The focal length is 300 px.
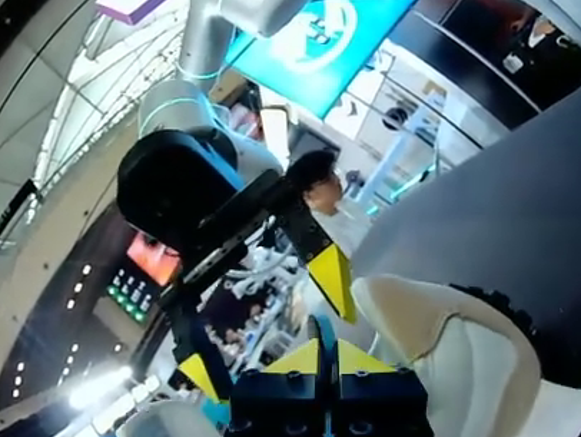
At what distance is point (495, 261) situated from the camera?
0.223 metres

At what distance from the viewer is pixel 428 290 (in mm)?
103

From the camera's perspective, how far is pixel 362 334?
16.86 inches

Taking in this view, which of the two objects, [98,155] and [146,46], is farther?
[98,155]

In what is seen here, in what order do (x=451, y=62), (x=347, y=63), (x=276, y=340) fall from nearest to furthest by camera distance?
(x=347, y=63)
(x=451, y=62)
(x=276, y=340)

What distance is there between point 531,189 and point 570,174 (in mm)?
54

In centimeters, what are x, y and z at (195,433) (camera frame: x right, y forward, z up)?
(-5.3, 12.3, -10.9)

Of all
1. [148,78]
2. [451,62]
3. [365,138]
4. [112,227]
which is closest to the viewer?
[451,62]

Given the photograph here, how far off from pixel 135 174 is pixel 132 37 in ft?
19.023

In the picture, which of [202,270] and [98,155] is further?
[98,155]

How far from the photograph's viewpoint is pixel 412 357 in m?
0.086

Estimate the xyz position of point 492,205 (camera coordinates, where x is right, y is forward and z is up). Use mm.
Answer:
(228, 288, 16)

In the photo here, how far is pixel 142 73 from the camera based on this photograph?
195.39 inches

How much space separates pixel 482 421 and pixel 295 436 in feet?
0.210

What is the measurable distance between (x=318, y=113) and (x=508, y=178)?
1.166m

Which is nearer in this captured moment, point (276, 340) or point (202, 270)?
point (202, 270)

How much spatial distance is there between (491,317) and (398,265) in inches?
16.34

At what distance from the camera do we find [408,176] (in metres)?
4.423

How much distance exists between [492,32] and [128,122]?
20.053 ft

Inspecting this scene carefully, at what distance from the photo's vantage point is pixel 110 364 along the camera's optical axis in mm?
5869

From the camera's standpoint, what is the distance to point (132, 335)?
615.8 centimetres

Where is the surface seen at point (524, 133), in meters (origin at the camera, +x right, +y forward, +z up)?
(0.298, 0.294, 0.114)

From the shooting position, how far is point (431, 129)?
232.6cm
